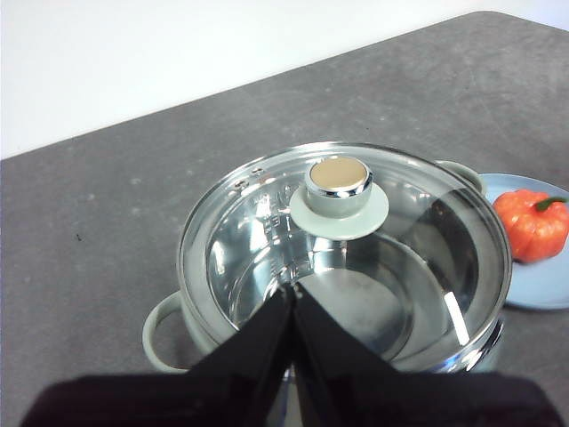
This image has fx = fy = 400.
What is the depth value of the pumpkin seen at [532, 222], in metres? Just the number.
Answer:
0.401
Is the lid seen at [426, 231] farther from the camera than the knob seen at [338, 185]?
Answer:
Yes
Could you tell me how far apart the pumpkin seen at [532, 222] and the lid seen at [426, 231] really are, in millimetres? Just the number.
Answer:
135
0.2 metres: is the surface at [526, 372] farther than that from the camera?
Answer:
Yes
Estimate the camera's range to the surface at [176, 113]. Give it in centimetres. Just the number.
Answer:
75.1
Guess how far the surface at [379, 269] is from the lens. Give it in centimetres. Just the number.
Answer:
40.7
